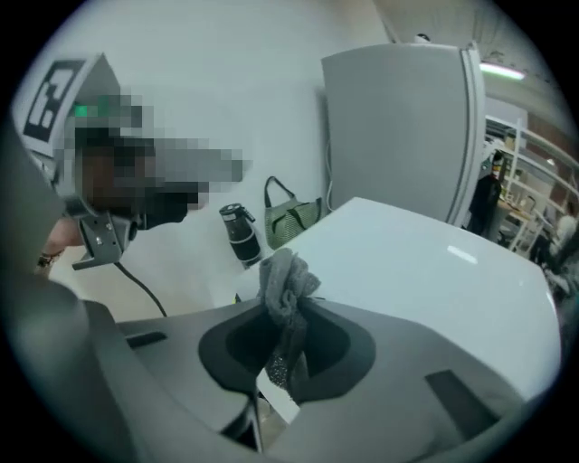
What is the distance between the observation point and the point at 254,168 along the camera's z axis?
465 mm

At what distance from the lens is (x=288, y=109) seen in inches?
18.14

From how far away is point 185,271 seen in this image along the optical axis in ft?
1.33

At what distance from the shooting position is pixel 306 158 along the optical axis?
59.9 centimetres

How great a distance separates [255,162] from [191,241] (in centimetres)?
35.7

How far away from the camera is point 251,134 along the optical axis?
41.5cm

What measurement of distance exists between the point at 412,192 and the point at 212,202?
28.60 inches

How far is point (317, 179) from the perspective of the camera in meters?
0.68

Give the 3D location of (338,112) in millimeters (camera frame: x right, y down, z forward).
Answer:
(193, -463, 425)

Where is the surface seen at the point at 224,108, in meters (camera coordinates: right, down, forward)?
(-0.210, -0.389, 0.329)

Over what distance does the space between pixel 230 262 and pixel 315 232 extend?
41.2 centimetres

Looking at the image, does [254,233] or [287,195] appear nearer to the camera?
[254,233]

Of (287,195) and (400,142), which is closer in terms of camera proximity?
(400,142)

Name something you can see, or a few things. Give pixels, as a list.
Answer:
- cloth [285, 280]

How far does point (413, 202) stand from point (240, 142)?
68.2cm

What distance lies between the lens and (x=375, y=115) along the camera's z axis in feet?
1.16

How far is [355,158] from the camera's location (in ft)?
1.63
